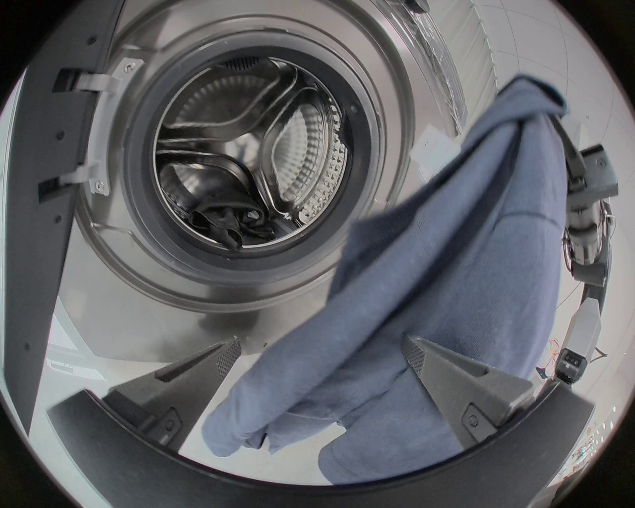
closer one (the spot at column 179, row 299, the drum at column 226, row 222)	The spot at column 179, row 299
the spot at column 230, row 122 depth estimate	30.1 cm
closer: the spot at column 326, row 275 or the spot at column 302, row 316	The spot at column 326, row 275
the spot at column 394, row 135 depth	21.4 cm
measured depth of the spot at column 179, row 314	21.6 cm
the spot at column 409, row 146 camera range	23.4 cm
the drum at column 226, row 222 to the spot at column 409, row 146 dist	34.1 cm
